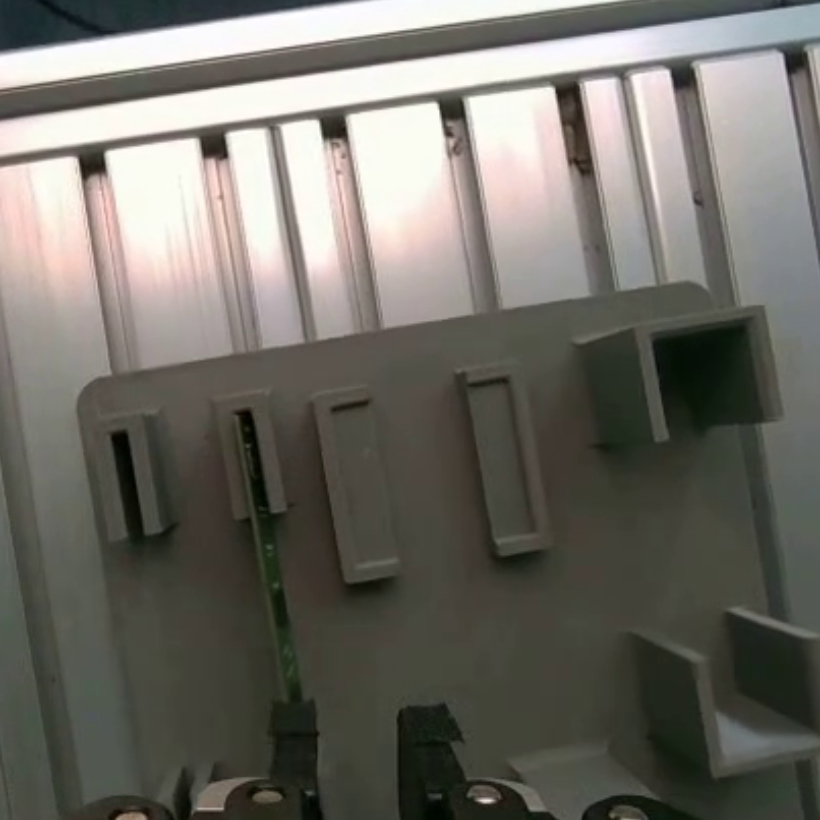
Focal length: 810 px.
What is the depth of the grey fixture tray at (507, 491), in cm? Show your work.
Physical span ≈ 20.5 cm
Opposite edges: (128, 669), (760, 565)
Apparent span = √((760 − 128)² + (669 − 565)²) = 640 px
Distance from the camera = focal length × physical span ÷ apparent span = 810 × 20.5 ÷ 640 = 25.9 cm
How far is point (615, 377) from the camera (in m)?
0.24
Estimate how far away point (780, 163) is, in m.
0.27
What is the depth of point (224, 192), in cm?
26.8
